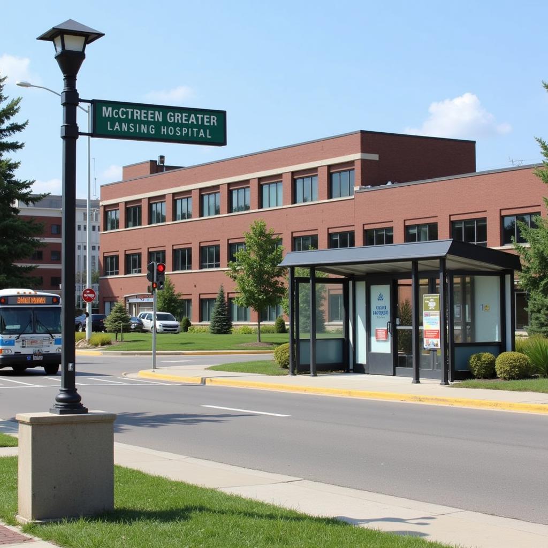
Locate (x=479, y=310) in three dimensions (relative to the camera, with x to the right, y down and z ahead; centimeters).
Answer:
(527, 92, 2205)

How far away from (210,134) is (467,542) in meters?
4.76

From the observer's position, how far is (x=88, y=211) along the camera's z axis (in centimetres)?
4444

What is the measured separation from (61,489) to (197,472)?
299 centimetres

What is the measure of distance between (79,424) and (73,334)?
0.82 m

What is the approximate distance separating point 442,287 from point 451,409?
4.63 m

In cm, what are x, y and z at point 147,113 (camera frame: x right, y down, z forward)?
(-126, -159, 856)

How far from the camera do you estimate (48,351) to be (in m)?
26.6

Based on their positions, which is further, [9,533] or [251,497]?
[251,497]

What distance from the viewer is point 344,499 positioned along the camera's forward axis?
8.37 m

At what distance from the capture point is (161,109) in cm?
868

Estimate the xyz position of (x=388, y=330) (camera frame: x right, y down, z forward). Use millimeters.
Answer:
(3131, 1562, 23609)

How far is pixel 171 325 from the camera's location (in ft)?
204

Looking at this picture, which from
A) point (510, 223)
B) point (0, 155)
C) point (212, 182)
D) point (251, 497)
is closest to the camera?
point (251, 497)

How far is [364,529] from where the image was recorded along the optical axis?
22.3 ft

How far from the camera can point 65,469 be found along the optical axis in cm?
698

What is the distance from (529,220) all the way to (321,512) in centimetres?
4121

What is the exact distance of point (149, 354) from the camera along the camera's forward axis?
40406 millimetres

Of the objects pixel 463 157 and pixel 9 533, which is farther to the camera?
pixel 463 157

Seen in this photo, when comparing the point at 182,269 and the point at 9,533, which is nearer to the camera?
the point at 9,533

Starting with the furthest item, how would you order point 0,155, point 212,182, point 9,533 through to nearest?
point 212,182 → point 0,155 → point 9,533

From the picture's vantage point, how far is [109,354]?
4103 centimetres

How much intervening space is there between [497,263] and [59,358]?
1283 cm
